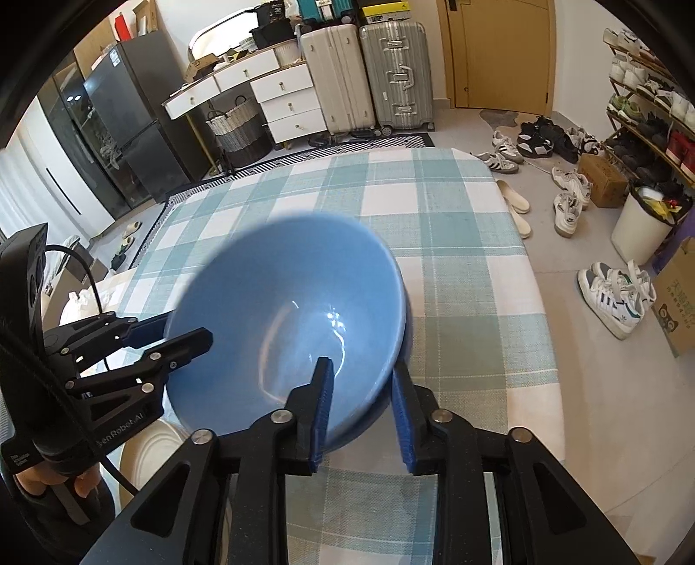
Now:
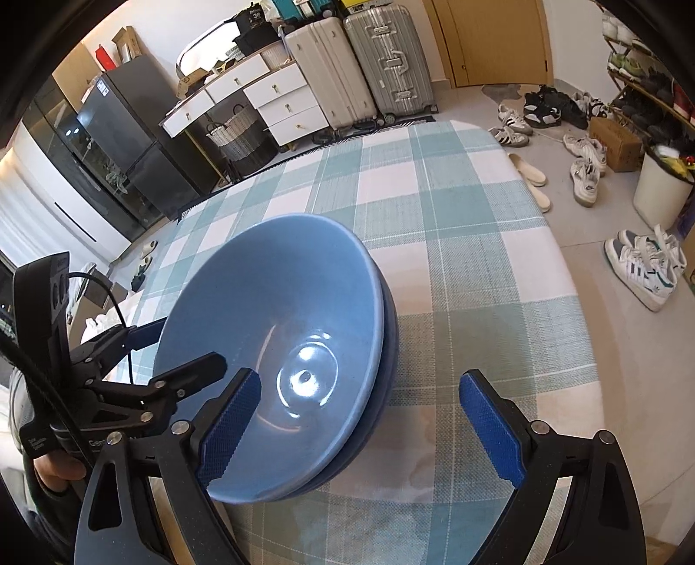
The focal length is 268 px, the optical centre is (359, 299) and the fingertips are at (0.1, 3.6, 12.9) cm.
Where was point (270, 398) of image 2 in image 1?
[276, 377]
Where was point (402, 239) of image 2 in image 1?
[401, 252]
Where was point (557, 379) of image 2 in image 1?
[524, 378]
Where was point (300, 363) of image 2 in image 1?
[308, 348]
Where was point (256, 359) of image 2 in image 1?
[262, 342]
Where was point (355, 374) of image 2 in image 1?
[371, 360]
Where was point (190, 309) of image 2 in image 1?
[203, 293]
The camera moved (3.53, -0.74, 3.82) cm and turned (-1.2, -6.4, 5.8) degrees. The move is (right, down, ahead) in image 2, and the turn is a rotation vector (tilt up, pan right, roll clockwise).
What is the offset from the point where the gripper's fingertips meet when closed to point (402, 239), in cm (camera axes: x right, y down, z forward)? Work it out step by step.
In image 1: (401, 252)
Lens distortion: small
Corrected for the turn = (401, 252) rotated by (1.2, 6.4, -5.8) degrees = (427, 239)
Disparity in x = 427 - 402 = 25 px
Pixels from centre = 427 - 359 = 68 px
Depth = (focal length * move right - pixels from centre * move ahead) / disparity = (268 * 3.53 - 68 * 3.82) / 25 = (946.04 - 259.76) / 25 = 686.28 / 25 = 27.5 cm
Right of the camera: about 4.5 cm
Down from the camera: about -6.3 cm
From the fingertips = (right, down, depth) - fingertips = (4.5, -6.3, 27.5) - (0.1, 3.6, 12.9) = (4.4, -9.9, 14.6) cm
Would the fingertips close on that exact spot? no
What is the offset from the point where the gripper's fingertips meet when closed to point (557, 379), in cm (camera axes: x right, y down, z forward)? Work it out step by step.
In image 1: (524, 378)
Lens distortion: too large to triangulate
Estimated depth: about 15.9 cm
Right of the camera: about 15.4 cm
Down from the camera: about 6.2 cm
From the fingertips = (right, down, depth) - fingertips = (15.4, 6.2, 15.9) - (0.1, 3.6, 12.9) = (15.3, 2.6, 3.0) cm
Would the fingertips close on that exact spot? no
